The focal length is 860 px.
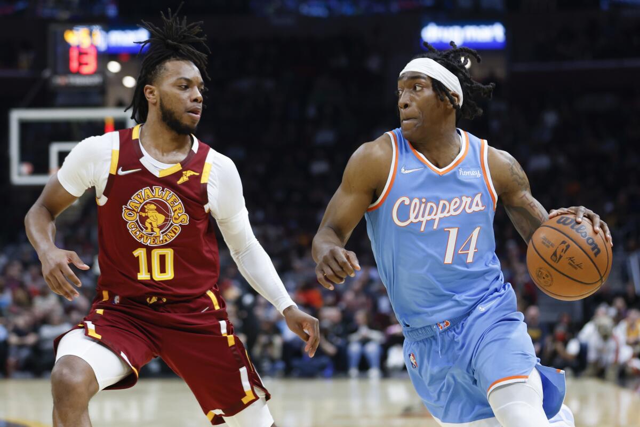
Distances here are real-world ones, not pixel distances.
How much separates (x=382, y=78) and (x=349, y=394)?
466 inches

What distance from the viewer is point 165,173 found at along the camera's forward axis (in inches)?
161

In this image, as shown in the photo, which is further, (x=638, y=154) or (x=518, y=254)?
(x=638, y=154)

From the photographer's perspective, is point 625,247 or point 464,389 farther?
point 625,247

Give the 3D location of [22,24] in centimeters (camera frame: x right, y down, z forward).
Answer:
(-728, -462, 2097)

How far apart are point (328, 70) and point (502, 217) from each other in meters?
6.47

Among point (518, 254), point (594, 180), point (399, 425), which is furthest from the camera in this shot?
point (594, 180)

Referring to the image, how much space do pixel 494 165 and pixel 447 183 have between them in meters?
0.29

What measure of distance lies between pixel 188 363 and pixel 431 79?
1.81m

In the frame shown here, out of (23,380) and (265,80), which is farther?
(265,80)

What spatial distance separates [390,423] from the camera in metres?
8.55

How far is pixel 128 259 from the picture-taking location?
4.02 meters

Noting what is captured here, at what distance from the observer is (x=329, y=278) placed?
3.69 metres

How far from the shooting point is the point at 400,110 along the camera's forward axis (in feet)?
14.0

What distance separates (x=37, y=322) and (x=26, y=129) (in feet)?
12.7

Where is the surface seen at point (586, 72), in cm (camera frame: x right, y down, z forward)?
(625, -330, 2014)

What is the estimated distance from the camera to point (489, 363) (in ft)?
12.2

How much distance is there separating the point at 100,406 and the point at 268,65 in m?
12.9

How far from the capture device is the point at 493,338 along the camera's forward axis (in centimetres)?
383

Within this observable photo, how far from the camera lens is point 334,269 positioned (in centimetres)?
365

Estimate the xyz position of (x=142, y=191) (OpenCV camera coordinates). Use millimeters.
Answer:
(-835, -104, 4043)

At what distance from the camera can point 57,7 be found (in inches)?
803

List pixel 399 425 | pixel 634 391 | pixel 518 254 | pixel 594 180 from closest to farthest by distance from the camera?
1. pixel 399 425
2. pixel 634 391
3. pixel 518 254
4. pixel 594 180
